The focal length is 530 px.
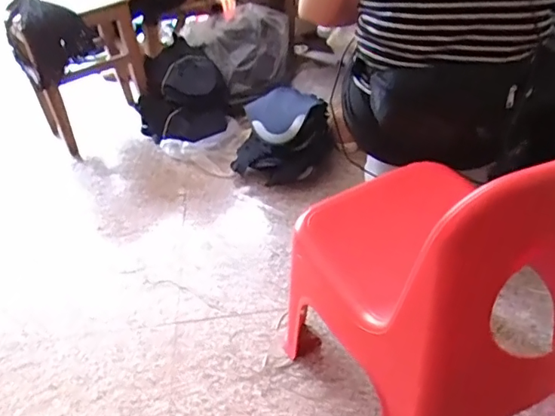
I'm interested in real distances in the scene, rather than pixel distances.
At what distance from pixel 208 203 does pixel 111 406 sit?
2.020ft

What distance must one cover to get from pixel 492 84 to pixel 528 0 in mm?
149

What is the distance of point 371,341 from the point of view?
26.65 inches

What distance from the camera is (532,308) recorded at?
1066 mm

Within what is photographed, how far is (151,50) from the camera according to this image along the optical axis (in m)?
2.14

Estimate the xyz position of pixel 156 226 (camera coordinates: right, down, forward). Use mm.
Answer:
(-315, 48, 1367)

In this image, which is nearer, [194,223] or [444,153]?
[444,153]

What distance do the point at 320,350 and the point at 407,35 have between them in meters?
0.61

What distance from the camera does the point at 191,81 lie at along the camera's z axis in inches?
69.17

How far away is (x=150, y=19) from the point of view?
2.03 m

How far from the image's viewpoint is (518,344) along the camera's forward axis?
101.9cm

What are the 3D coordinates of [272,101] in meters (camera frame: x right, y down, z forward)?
(-0.014, -0.300, 1.478)

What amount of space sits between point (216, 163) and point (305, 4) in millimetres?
600

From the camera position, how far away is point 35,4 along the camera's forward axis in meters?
1.50

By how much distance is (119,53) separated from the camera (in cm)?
182.8

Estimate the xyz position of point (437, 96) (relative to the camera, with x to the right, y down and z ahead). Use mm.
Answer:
(281, -195, 922)

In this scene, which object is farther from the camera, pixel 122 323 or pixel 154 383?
pixel 122 323

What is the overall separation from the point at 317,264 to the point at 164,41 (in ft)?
5.23

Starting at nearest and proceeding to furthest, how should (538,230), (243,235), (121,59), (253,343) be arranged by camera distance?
(538,230)
(253,343)
(243,235)
(121,59)

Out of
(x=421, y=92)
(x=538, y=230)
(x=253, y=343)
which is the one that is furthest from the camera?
(x=253, y=343)

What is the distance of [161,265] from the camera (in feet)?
4.12

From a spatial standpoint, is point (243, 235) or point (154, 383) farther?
point (243, 235)
